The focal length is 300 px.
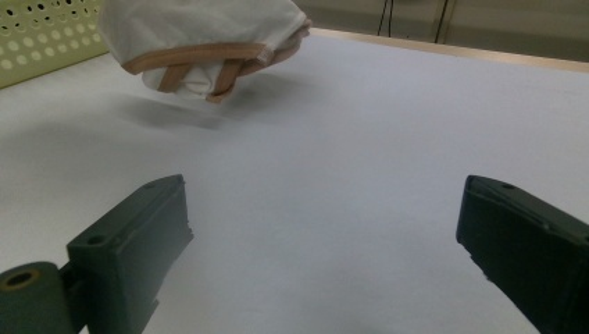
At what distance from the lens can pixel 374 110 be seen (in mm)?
267

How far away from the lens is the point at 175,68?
21.7 cm

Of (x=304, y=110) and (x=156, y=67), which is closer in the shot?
(x=156, y=67)

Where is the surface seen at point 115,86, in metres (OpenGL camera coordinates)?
(-0.192, 0.088, -0.325)

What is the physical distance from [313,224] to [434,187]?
8.3cm

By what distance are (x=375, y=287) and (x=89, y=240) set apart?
123 millimetres

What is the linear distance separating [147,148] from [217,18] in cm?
11.1

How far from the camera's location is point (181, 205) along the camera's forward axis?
8.7cm

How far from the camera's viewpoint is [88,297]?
0.198ft

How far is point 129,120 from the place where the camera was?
27.2cm

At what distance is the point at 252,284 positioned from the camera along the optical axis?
0.147 metres

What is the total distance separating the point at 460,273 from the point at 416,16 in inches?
54.63

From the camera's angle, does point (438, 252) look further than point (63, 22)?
No

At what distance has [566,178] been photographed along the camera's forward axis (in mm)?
193

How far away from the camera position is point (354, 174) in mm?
204

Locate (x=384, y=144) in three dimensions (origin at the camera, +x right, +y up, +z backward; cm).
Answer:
(6.9, 1.8, -22.9)

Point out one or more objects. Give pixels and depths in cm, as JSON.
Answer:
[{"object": "cloth bag", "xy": [204, 43], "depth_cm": 21.0}]
